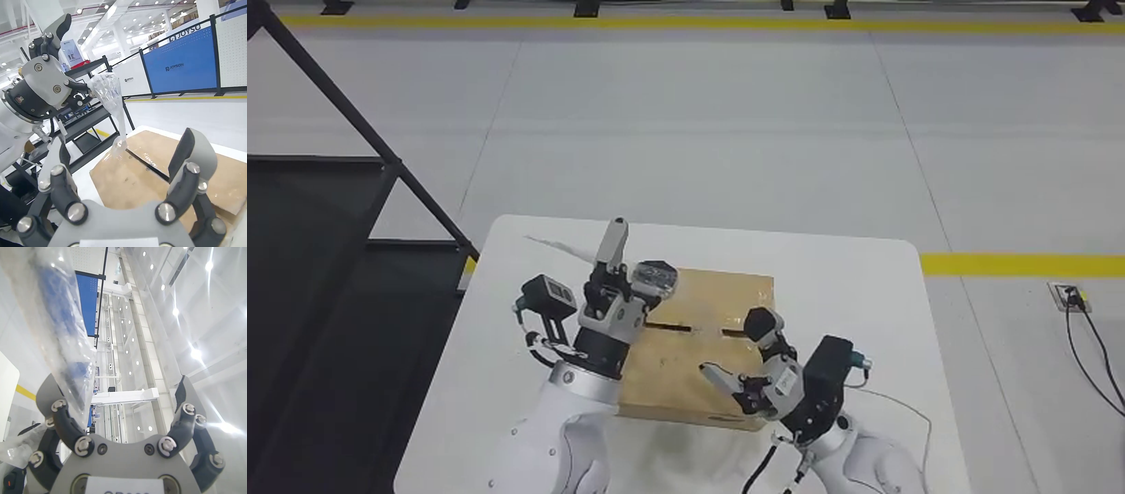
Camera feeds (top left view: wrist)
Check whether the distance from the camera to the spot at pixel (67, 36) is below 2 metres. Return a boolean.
False
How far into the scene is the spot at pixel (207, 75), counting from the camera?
Approximately 1.92 metres.
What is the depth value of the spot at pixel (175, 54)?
Approximately 2.12 metres.
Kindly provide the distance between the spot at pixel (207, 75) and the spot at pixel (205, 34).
Approximately 0.61 metres.
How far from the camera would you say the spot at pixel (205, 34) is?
Approximately 1.66 metres.
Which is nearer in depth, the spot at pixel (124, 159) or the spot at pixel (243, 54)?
The spot at pixel (124, 159).
